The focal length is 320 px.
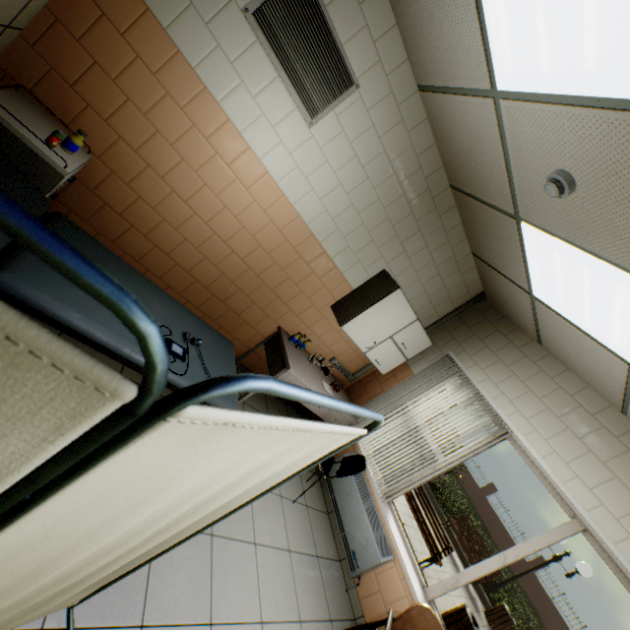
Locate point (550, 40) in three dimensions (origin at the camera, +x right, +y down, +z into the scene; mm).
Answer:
(1078, -1254, 1440)

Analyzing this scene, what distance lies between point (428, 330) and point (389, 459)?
6.08ft

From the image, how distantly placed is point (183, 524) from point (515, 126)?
8.64 ft

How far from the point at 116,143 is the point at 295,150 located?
1.41 m

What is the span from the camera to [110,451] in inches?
15.8

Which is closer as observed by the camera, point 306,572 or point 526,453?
point 306,572

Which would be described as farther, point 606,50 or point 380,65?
point 380,65

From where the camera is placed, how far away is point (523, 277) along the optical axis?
310cm

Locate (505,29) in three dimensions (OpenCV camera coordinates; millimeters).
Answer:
(973, -1460, 1608)

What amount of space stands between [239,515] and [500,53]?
3.71 metres

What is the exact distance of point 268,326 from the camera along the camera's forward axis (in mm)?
3873

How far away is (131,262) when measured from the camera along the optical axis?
301 cm

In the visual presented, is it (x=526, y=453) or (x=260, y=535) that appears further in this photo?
(x=526, y=453)

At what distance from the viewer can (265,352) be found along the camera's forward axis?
4.12 metres

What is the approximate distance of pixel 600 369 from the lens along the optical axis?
2855 millimetres

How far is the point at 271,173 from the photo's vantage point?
284 cm

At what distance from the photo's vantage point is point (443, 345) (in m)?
4.51

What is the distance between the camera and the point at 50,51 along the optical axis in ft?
6.78

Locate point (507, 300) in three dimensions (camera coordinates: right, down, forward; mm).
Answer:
(2344, -174, 3836)

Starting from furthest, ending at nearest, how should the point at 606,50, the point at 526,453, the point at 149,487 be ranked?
the point at 526,453
the point at 606,50
the point at 149,487

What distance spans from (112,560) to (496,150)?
9.88 feet

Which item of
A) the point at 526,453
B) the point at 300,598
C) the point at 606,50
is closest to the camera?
the point at 606,50

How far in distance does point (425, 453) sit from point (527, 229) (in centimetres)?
278
